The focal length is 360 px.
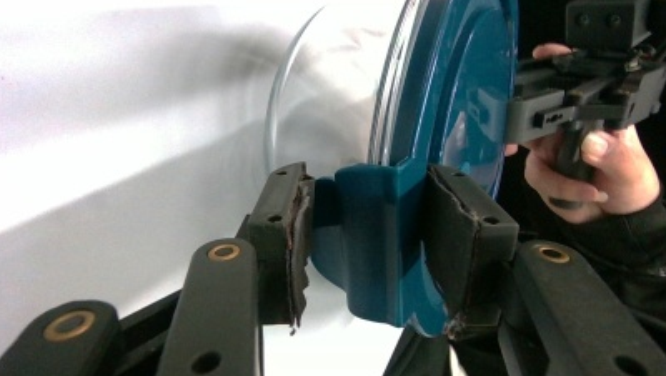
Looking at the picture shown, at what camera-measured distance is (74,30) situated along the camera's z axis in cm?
12.2

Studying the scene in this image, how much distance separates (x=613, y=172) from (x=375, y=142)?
0.214 m

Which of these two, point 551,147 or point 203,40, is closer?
point 203,40

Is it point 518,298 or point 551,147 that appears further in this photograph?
point 551,147

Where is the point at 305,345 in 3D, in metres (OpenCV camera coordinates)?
(-0.012, 0.069, 0.159)

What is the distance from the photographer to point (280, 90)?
0.626ft

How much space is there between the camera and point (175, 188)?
135 mm

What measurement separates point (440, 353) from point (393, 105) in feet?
0.895

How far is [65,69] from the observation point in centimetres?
11.7

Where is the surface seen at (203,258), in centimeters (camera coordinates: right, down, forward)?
(-2.4, 1.3, 6.7)

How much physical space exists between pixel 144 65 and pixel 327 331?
0.139 m

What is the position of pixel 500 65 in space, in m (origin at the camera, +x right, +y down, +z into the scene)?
(0.084, -0.062, 0.180)

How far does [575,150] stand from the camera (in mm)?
231

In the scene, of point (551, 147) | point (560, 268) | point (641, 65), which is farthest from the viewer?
point (551, 147)

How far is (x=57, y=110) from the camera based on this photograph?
112mm

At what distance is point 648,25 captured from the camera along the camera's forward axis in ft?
0.715

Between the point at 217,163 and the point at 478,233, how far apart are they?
113 millimetres

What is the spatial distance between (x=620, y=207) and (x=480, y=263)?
0.255 metres

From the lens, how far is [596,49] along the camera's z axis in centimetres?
23.6

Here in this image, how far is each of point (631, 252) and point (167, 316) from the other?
1.125ft

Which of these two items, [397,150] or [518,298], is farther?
[397,150]

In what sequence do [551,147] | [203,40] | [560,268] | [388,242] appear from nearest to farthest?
[560,268] → [388,242] → [203,40] → [551,147]

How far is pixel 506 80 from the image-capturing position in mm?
190
